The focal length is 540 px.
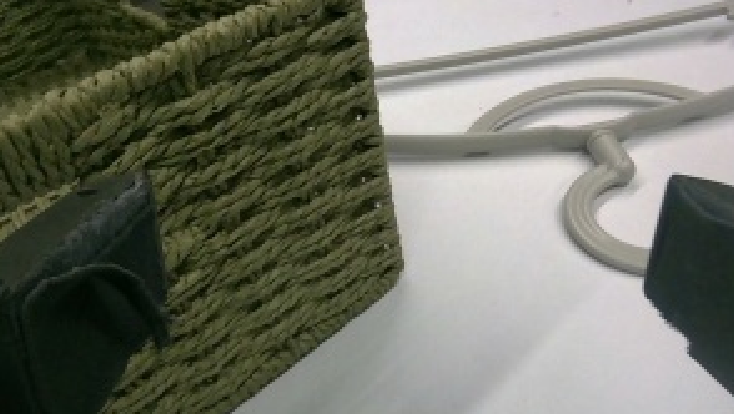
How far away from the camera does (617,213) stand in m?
0.23

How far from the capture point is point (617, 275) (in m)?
0.21

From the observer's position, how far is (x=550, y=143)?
0.911 feet

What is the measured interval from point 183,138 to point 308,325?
0.09m

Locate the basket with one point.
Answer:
(153,165)

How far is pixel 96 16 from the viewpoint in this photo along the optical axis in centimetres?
38.1

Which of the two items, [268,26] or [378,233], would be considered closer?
[268,26]

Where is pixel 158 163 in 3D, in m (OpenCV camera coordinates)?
(-0.051, -0.011, 0.132)

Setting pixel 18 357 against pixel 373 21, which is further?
pixel 373 21

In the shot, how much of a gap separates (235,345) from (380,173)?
0.07 meters

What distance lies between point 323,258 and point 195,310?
0.151 ft

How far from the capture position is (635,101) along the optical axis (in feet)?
1.00

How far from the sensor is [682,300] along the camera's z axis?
83mm

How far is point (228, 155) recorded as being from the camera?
0.14 m

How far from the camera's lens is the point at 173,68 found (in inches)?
4.87

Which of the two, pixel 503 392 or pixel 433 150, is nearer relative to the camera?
pixel 503 392

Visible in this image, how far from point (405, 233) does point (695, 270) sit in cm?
16.7

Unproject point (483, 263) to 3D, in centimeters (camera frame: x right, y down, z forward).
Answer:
(4.8, 2.3, 22.3)
